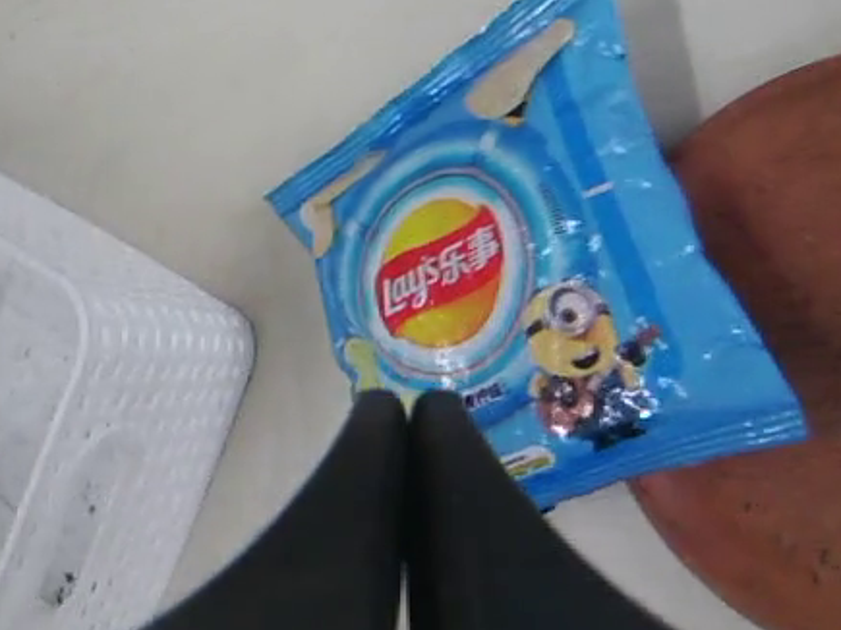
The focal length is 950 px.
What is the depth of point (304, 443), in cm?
31.5
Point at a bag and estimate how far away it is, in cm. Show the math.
Location: (524, 246)
Edge pixels: (430, 72), (613, 482)
Size in the image = sqrt((613 - 430)^2 + (482 - 72)^2) = 449 px
Real size: about 12.4 cm
Depth = focal length * real size / size in the image = 950 * 12.4 / 449 = 26.2 cm
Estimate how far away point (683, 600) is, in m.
0.26
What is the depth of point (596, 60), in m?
0.25
